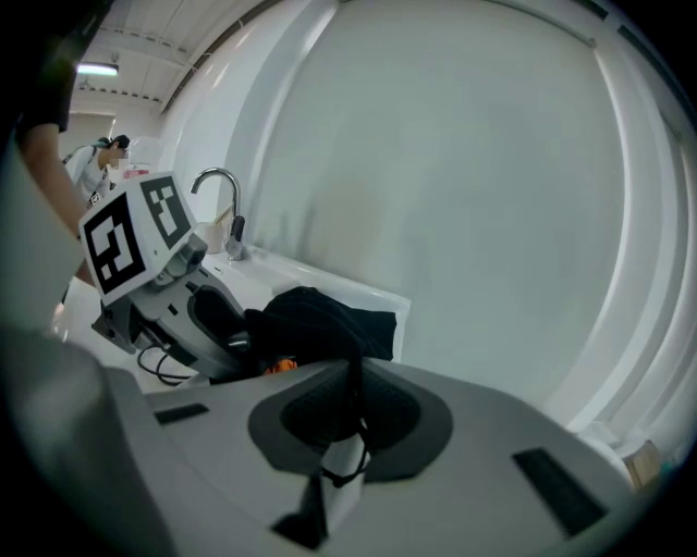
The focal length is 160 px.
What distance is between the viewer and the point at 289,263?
1.427 ft

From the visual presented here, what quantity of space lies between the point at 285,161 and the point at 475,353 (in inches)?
38.68

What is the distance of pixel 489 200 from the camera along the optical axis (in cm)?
35.8

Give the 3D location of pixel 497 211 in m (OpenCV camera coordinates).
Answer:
(0.411, -0.183, 0.355)

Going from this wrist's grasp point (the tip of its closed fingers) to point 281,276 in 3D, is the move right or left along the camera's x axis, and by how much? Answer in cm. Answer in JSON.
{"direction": "left", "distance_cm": 17.4}

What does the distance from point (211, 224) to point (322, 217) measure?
1.209 ft

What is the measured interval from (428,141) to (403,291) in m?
0.464

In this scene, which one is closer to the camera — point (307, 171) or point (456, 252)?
point (456, 252)

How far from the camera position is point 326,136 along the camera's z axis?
18.99 inches

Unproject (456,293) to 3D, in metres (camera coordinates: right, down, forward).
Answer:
(0.311, 0.050, 0.435)

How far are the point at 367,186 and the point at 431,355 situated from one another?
23.09 inches

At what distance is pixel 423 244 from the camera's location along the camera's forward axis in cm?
44.8

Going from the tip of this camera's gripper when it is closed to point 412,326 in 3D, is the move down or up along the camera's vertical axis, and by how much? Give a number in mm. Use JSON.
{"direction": "down", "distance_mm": 109}

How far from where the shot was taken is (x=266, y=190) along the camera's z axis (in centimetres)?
60.4

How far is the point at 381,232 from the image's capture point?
0.482m

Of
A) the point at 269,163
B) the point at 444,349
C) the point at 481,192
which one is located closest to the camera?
the point at 481,192

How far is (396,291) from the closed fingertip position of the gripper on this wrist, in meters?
0.416

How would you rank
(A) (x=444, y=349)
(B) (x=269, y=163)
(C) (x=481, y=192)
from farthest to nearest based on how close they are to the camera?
(B) (x=269, y=163) > (A) (x=444, y=349) > (C) (x=481, y=192)

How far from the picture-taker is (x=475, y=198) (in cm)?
37.2

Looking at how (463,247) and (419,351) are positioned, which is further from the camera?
(419,351)

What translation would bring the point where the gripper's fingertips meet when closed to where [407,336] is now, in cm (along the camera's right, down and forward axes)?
(19.4, 14.6, 40.1)

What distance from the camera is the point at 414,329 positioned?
496 mm

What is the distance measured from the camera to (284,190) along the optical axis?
574 millimetres

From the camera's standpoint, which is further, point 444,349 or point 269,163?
point 269,163

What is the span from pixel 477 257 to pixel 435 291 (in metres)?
0.158

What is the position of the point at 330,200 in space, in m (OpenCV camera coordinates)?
(-0.068, -0.253, 0.519)

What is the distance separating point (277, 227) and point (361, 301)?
0.472 m
